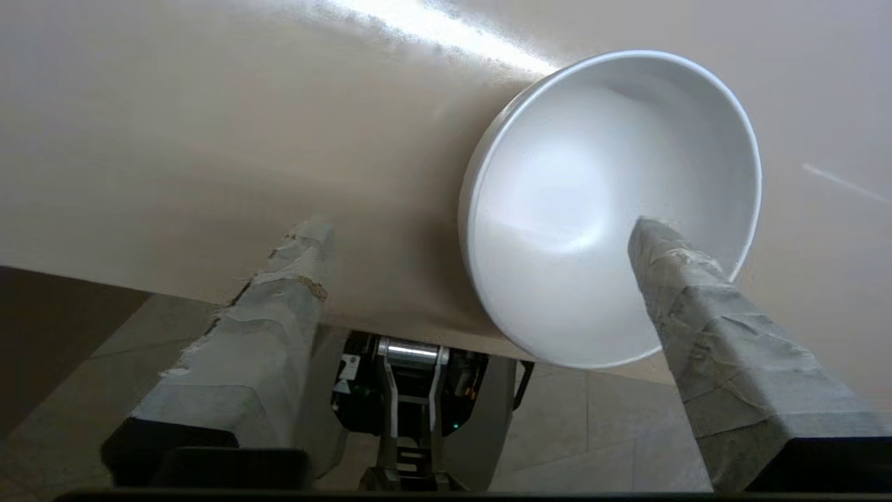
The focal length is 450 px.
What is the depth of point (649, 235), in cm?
13.1
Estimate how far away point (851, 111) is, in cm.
25.2
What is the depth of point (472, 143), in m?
0.205
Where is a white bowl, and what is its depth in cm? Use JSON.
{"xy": [617, 145], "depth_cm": 19.9}
